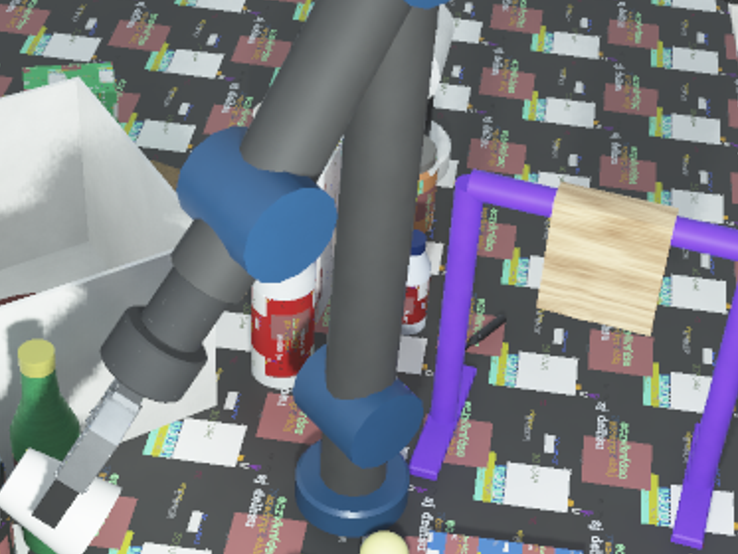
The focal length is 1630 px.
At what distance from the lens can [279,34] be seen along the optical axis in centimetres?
219.7

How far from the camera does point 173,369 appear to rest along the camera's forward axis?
1.232 metres

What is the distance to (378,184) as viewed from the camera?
1.299m

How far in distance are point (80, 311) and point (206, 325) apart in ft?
0.930

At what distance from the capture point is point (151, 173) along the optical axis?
1.597 meters

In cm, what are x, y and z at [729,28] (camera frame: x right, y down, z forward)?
(50.8, -35.1, 227.5)

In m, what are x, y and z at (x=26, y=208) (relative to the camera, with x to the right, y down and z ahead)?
(-0.368, -0.073, 1.770)

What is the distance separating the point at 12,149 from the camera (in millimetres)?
1713

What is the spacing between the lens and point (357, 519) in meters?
1.521

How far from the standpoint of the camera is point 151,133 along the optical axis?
2.011 meters

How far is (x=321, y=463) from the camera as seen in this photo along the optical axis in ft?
5.048

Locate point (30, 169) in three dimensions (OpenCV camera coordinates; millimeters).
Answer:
(-357, -114, 1741)

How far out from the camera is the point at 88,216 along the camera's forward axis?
181.9cm
